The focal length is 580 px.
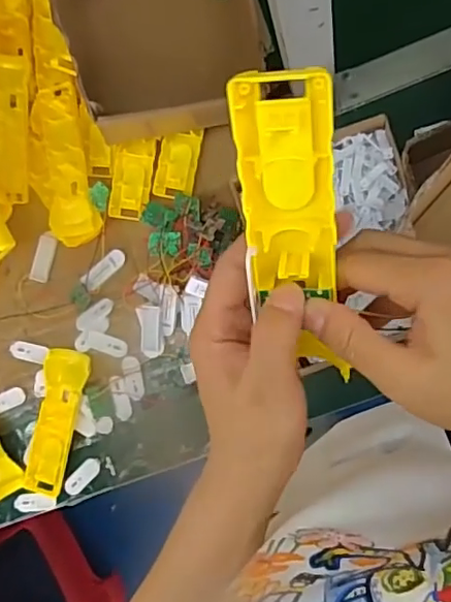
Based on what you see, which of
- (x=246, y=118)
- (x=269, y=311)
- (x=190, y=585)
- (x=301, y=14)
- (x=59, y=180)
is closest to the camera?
(x=246, y=118)

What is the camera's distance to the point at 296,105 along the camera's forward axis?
0.242m

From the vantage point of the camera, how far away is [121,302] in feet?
2.147

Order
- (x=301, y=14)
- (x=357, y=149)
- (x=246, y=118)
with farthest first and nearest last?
1. (x=357, y=149)
2. (x=301, y=14)
3. (x=246, y=118)

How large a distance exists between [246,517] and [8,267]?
49.1cm

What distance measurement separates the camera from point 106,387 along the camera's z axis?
0.660 metres

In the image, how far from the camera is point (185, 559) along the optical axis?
317mm

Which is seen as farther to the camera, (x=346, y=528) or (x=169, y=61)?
(x=169, y=61)

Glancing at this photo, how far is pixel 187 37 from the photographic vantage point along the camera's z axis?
0.632 meters

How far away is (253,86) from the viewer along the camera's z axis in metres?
0.246

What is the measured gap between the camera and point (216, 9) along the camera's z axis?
0.623 metres

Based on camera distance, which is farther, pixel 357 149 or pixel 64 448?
pixel 64 448

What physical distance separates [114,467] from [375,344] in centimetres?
47.4

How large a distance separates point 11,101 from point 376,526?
0.577 meters

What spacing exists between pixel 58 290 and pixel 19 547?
2.414ft

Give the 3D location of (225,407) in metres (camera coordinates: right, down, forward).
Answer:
(0.000, 0.053, 0.291)

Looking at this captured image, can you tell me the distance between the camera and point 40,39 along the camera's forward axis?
2.124 feet

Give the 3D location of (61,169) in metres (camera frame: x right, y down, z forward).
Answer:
(-0.174, -0.140, 0.626)

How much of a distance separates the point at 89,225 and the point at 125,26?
213 millimetres

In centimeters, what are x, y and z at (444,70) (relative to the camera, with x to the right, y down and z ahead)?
(23.1, -24.3, 59.8)

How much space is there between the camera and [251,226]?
0.271 metres

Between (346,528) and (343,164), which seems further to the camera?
(343,164)

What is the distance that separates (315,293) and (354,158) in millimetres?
322
